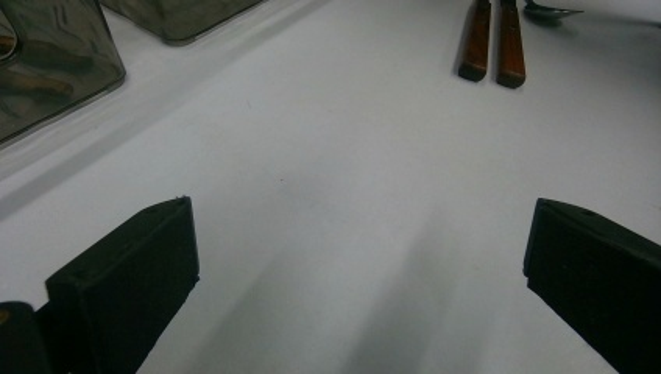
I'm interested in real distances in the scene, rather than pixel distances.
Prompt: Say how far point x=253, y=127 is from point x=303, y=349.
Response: 4.1 inches.

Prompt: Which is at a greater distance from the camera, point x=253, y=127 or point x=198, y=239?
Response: Point x=253, y=127.

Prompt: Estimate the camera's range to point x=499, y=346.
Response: 4.8 inches.

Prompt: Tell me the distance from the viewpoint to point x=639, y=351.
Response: 2.5 inches.

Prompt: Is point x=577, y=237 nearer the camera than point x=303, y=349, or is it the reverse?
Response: Point x=577, y=237.

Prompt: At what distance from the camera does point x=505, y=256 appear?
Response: 5.7 inches.

